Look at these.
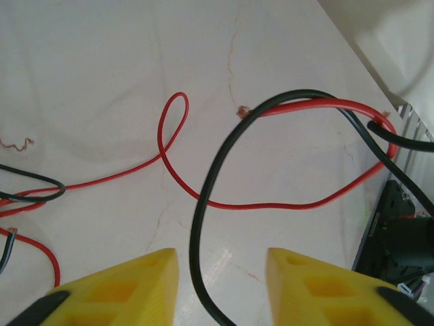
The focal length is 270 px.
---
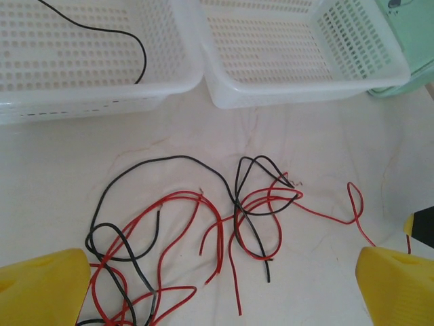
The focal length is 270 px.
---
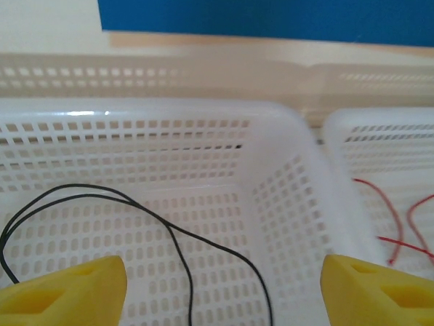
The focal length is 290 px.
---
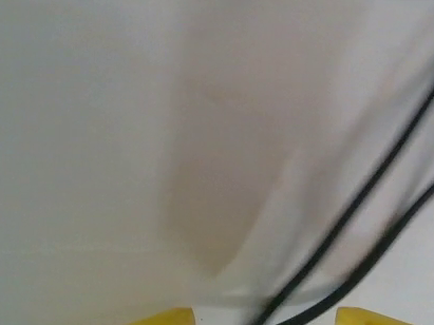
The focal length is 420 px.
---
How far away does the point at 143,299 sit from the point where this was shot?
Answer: Approximately 93 mm.
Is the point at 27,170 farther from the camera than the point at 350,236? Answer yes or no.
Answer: No.
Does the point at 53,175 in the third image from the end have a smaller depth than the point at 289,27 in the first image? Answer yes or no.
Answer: Yes.
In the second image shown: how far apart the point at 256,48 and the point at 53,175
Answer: Approximately 373 mm.
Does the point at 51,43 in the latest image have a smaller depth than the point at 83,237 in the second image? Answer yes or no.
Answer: Yes.
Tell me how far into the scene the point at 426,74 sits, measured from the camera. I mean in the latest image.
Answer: Approximately 108 mm.
